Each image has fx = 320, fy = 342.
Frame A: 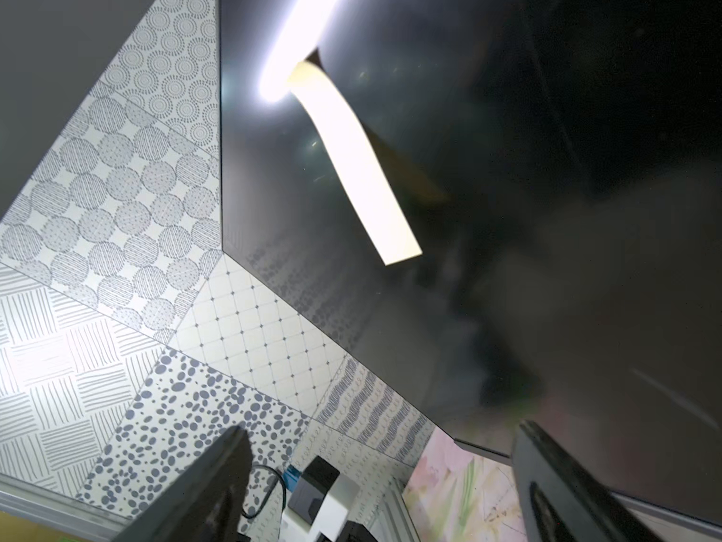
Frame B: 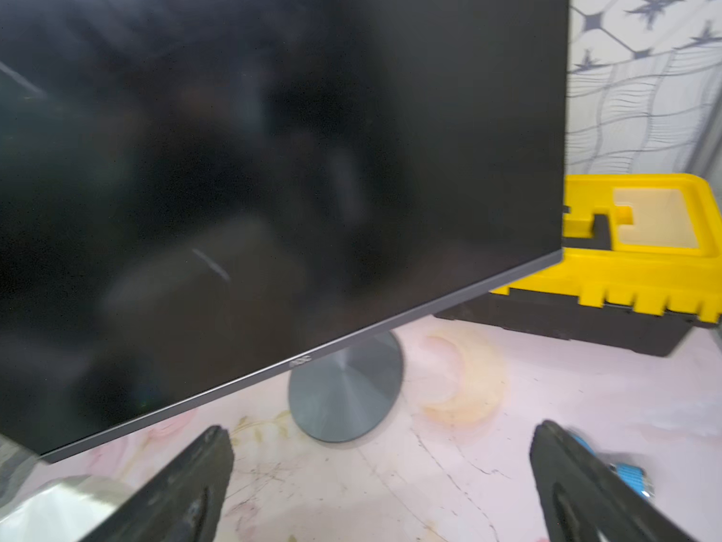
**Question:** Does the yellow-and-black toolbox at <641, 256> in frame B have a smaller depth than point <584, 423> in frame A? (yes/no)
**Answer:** no

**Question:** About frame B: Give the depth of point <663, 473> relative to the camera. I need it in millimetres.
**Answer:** 347 millimeters

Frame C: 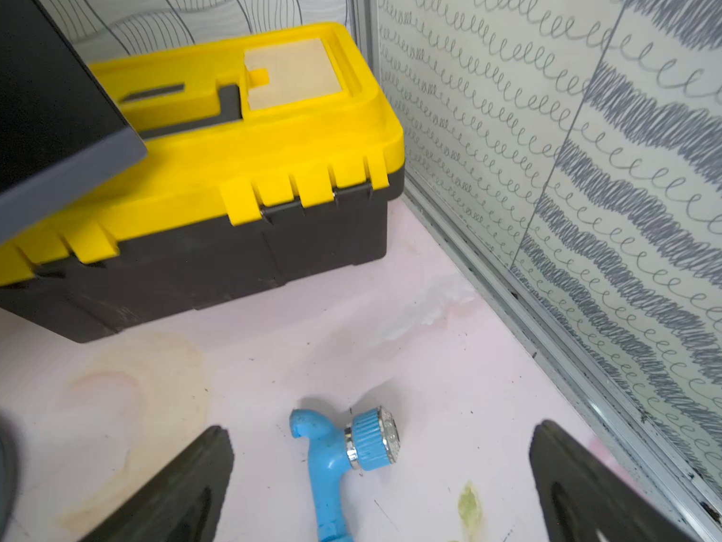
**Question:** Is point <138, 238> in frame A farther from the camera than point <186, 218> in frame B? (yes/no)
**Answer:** yes

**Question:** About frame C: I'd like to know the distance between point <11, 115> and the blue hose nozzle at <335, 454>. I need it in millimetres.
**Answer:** 252 millimeters

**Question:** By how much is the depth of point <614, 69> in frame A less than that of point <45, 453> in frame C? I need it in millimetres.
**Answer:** 232 millimeters

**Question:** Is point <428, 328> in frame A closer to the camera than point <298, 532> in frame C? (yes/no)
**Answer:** yes

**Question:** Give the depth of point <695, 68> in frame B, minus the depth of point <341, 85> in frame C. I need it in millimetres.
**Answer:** 174 millimeters

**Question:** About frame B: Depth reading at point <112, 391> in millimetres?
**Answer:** 345 millimeters

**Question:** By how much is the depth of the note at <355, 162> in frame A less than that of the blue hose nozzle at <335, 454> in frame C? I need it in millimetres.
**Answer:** 120 millimeters

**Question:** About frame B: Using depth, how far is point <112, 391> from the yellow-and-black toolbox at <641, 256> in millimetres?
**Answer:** 567 millimeters

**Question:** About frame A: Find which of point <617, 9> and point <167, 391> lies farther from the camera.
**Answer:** point <167, 391>

